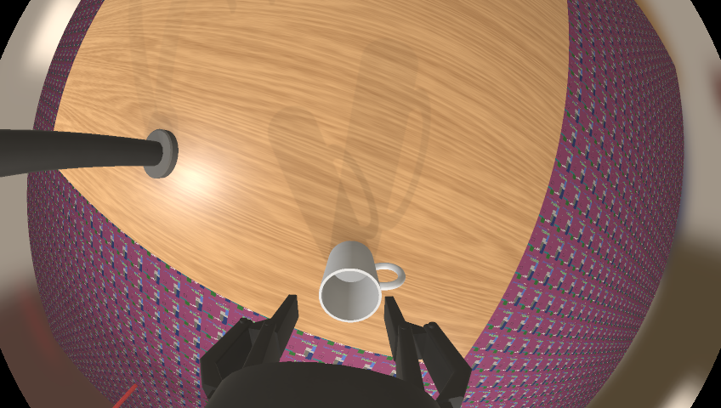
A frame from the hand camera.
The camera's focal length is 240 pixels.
**Estimate how far from the lens the mug near <354, 286> is.**
349 mm.

**Identify whichever of the surface at <405, 238> and the surface at <544, 201> lies farther from the camera.**
The surface at <544, 201> is deeper.

**Does the surface at <474, 197> lie beyond 150 mm of the camera? True or false?**
true

**Camera-to-surface at <254, 30> range?**
316 mm.

**Which of the surface at <437, 81> and the surface at <628, 173> is at the greater distance from the camera?**
The surface at <628, 173>, it's more distant.

